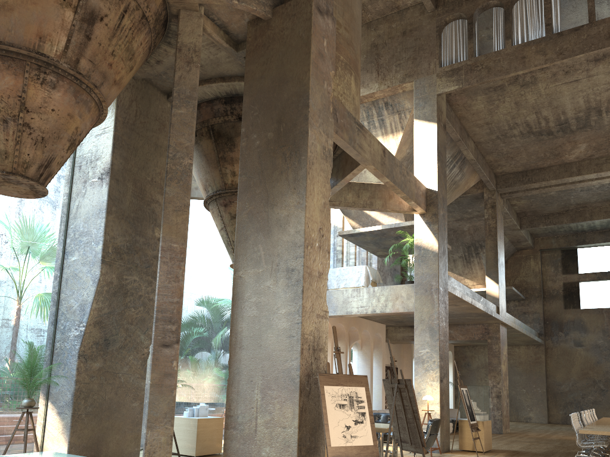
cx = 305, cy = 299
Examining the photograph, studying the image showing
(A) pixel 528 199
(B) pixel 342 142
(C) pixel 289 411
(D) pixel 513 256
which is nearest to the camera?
(C) pixel 289 411

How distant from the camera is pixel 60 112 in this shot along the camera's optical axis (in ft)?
20.3

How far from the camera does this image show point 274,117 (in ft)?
22.4

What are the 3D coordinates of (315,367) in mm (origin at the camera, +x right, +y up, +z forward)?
(125, -821, 6293)

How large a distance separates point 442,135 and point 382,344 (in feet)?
28.9

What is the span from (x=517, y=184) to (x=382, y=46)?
7.80m

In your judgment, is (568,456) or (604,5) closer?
(568,456)

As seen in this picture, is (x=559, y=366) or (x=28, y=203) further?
(x=28, y=203)

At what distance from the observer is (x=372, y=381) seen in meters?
18.9

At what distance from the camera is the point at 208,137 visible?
9507 mm

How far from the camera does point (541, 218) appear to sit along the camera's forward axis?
23.5 m

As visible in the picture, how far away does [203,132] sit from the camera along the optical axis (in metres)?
9.54

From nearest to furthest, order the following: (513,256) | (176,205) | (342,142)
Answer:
(176,205), (342,142), (513,256)

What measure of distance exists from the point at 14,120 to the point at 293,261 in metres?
3.53

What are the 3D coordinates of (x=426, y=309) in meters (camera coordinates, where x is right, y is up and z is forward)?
(2.90, -0.24, 12.47)

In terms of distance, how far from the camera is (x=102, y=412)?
26.9ft

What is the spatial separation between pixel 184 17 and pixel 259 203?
2770 millimetres

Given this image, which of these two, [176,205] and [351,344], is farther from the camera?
[351,344]

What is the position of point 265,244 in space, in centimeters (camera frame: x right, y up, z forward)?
(-50, 69, 658)

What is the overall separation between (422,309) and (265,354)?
23.1 feet

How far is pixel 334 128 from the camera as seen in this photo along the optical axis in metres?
8.98

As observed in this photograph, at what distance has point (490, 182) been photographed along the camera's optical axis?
61.5 ft

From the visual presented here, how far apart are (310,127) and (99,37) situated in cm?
270
